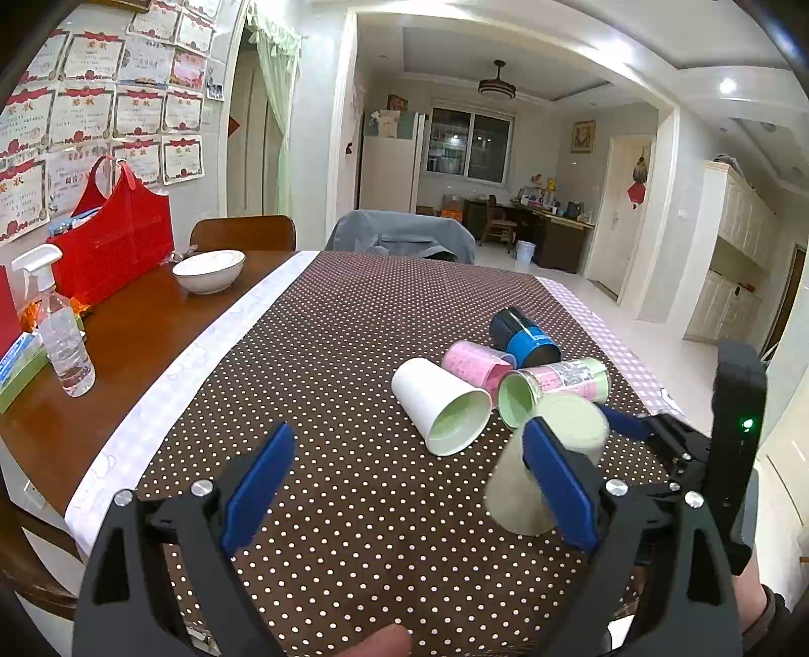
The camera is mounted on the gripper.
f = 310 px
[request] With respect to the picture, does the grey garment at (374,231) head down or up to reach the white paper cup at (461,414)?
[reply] down
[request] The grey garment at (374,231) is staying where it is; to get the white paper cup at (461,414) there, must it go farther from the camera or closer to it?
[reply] farther
